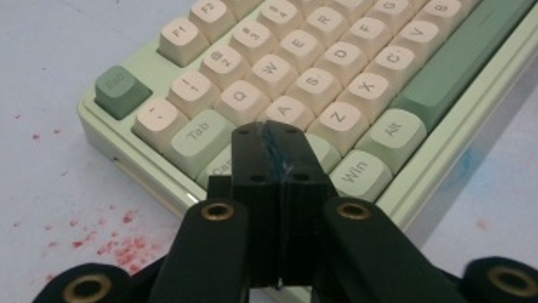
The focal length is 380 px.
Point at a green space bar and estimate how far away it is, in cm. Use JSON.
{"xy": [434, 87], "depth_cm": 14.4}
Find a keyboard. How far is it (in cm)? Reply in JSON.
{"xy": [375, 58], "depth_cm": 15.4}
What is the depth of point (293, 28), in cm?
17.2
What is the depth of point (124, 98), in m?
0.158
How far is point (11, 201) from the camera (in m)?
0.184
